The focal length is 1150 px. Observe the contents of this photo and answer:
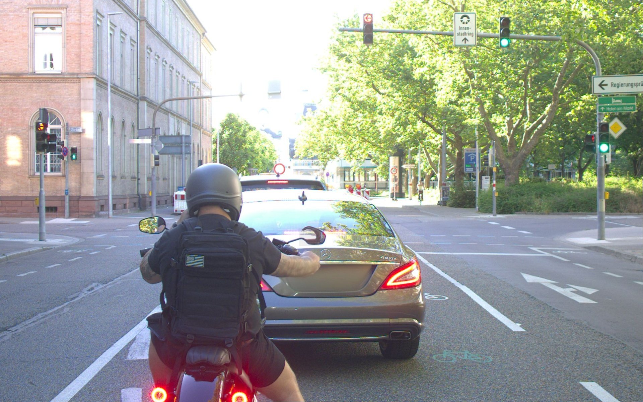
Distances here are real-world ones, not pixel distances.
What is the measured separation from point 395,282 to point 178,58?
63.9 meters

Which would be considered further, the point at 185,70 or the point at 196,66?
the point at 196,66

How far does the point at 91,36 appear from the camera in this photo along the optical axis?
48278 mm

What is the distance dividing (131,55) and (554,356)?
47082mm

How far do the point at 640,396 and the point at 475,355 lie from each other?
2100 millimetres

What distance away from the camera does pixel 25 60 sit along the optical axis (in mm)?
48349

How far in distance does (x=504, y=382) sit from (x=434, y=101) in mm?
61585

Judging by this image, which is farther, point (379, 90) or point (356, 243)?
point (379, 90)

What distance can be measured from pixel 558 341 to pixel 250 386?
260 inches

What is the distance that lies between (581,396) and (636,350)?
105 inches

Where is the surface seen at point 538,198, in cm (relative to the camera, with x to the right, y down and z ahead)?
(1034, 7, 5425)

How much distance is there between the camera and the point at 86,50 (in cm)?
4836

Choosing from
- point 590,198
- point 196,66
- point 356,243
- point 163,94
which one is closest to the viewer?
point 356,243

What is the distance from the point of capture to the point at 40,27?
159 ft

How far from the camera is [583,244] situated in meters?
29.4

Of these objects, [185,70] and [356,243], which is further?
[185,70]

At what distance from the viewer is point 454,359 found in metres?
9.92

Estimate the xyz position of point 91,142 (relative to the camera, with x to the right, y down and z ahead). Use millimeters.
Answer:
(-9570, -2267, 48299)

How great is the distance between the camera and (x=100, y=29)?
48217 millimetres

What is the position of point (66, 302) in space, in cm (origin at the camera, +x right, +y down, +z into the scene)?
(-331, 137, 1504)

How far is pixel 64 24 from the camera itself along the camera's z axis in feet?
159

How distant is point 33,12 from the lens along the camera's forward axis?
48.3m

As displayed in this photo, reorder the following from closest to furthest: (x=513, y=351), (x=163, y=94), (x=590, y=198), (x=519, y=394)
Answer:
(x=519, y=394) → (x=513, y=351) → (x=590, y=198) → (x=163, y=94)
